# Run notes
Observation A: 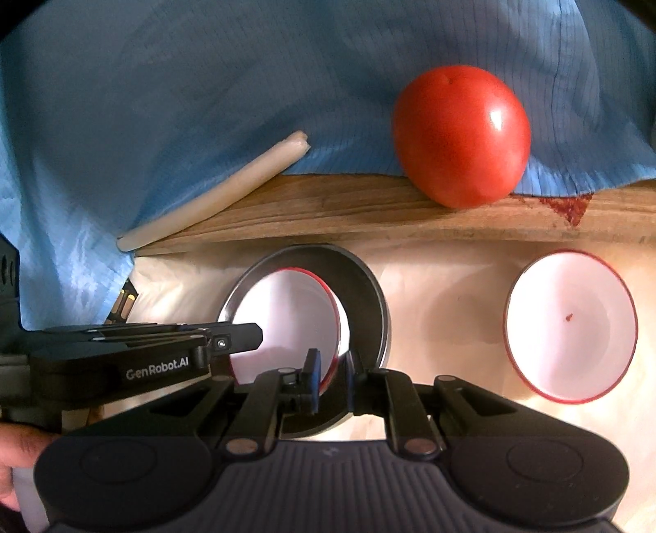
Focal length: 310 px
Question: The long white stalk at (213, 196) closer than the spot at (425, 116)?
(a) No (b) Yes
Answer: a

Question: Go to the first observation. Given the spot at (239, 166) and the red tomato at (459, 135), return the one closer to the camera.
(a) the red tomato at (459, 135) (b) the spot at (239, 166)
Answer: a

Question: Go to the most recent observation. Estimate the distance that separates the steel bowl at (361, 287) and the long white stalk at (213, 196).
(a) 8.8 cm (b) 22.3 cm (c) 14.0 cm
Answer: c

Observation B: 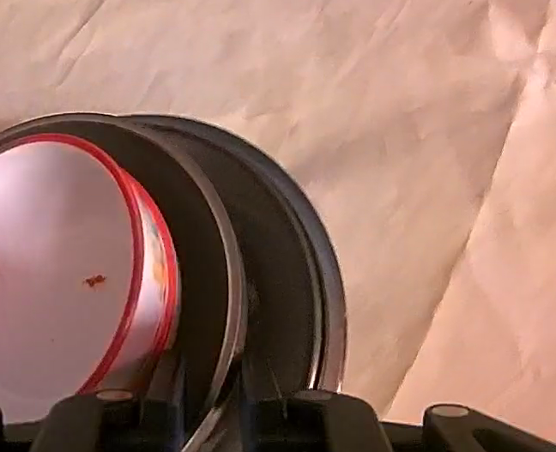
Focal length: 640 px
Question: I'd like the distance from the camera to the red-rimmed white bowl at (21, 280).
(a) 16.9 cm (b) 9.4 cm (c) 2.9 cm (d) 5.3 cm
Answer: a

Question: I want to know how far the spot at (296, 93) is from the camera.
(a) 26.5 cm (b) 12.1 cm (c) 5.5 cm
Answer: a

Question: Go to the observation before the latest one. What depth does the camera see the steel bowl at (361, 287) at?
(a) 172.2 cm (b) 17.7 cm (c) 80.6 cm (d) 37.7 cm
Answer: b

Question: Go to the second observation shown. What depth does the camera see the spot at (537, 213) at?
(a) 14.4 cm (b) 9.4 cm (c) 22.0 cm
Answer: c

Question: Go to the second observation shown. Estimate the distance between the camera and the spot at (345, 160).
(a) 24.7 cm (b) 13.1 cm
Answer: a

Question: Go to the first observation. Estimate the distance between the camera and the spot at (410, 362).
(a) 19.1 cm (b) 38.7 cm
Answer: a

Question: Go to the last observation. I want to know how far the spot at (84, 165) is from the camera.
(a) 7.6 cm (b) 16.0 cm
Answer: b

